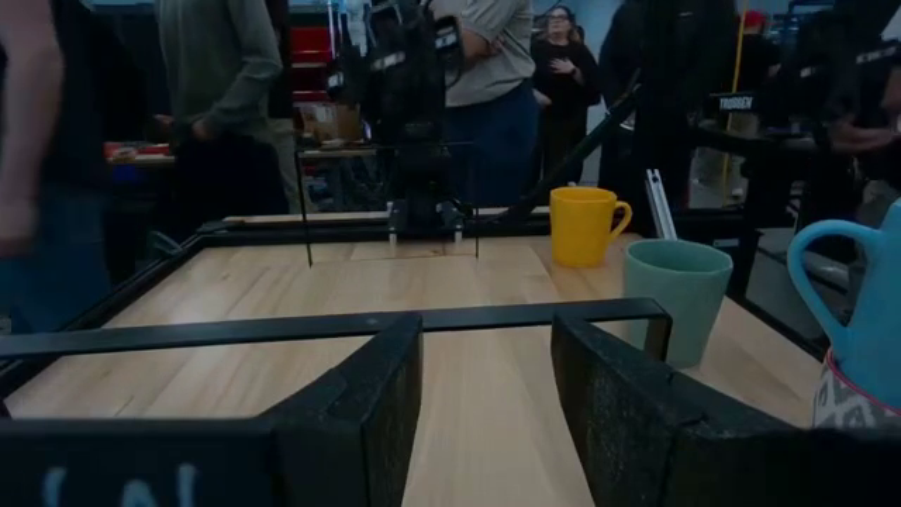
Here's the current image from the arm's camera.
Input: Relative to the gripper, how far over to the left or right is the handle located at (831, 227)?
Output: Right: 17.9cm.
Input: By how much should the gripper move forward to bring its tips level with the handle located at (831, 227)?
Output: 12.2cm.
